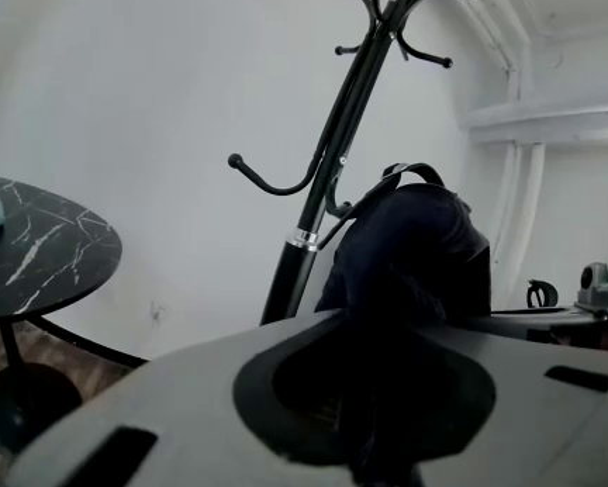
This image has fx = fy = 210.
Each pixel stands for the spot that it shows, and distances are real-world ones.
* **the spot at [224, 134] ↔ the spot at [535, 171] distance:** 182.3 centimetres
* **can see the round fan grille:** no
* **coat rack (x, y):** [351, 114]
* **camera depth of the spot at [401, 80]:** 90.1 centimetres
